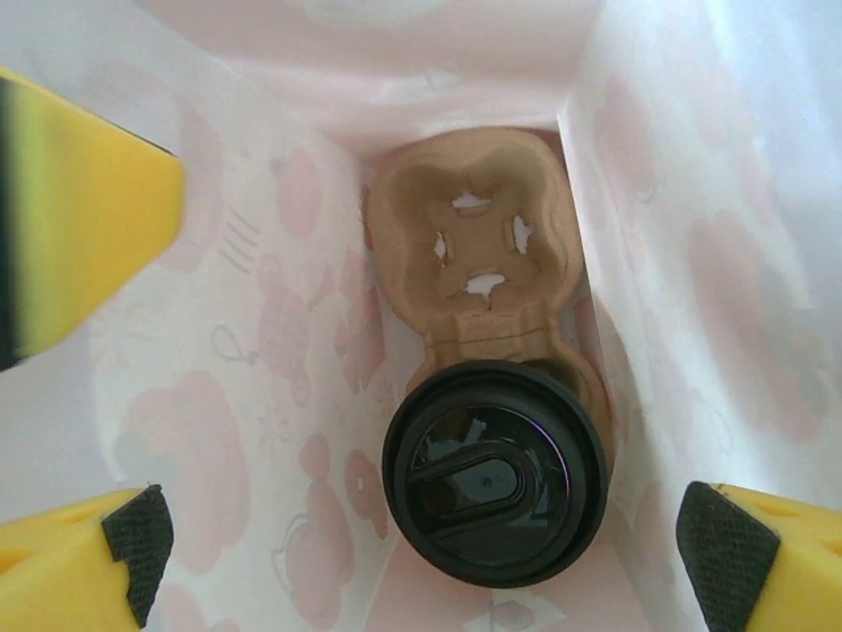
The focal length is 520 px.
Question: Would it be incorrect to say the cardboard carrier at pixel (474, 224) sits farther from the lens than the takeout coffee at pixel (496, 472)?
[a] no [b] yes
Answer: a

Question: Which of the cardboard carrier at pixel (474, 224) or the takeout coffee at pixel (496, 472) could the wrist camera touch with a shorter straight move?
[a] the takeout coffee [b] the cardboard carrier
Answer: a

